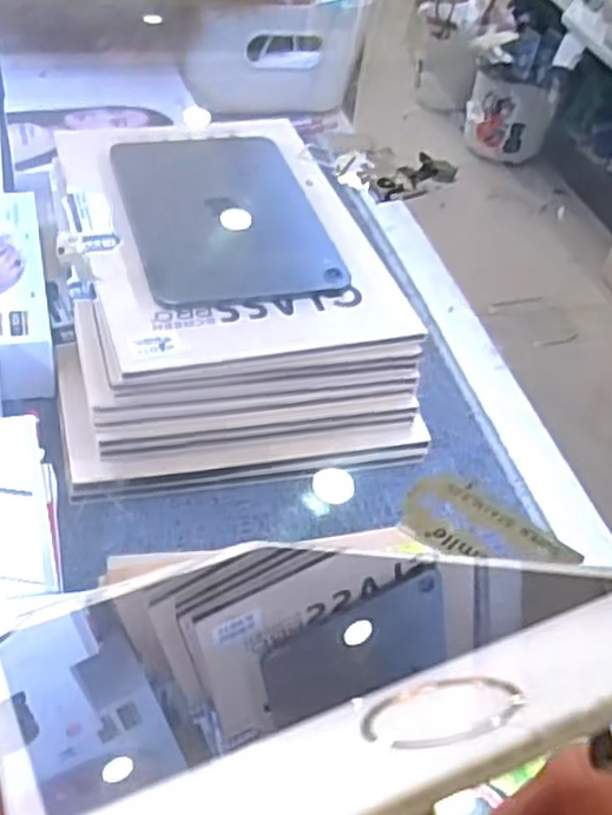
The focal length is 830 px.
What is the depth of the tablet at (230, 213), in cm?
60.2
